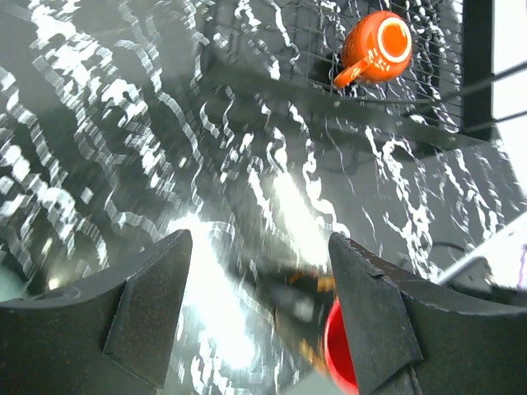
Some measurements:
Measured across, the orange mug at (375,48) comes to 8.5cm.
From the lens, the orange mug at (375,48) is about 37.8cm away.
